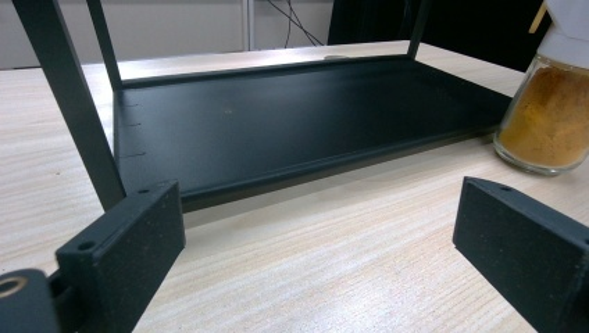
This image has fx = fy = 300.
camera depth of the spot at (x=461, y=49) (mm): 911
